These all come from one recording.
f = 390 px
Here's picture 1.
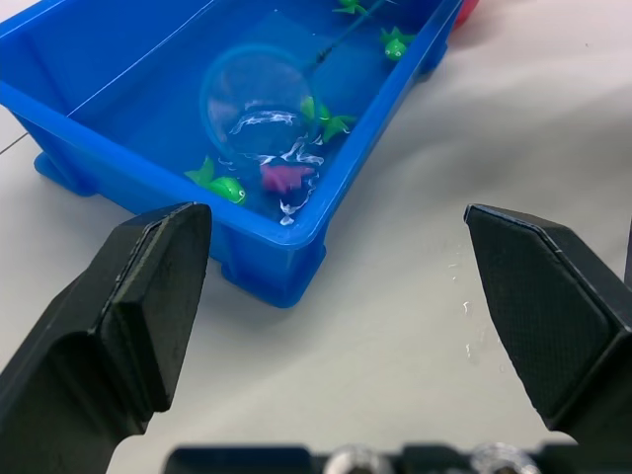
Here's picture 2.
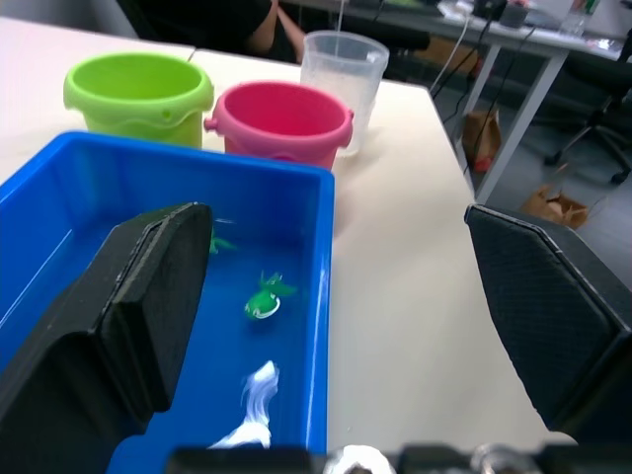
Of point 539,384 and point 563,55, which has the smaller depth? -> Point 539,384 is in front.
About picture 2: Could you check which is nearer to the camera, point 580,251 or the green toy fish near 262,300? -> Pretty sure it's point 580,251.
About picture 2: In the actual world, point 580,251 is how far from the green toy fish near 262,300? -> Approximately 0.19 m.
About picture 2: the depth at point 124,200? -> It's roughly 0.29 m from the lens.
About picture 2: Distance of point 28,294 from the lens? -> Estimated at 0.22 m.
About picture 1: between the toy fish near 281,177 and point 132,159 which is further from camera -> The toy fish near 281,177 is further away.
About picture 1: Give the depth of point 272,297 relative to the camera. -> Estimated at 0.21 m.
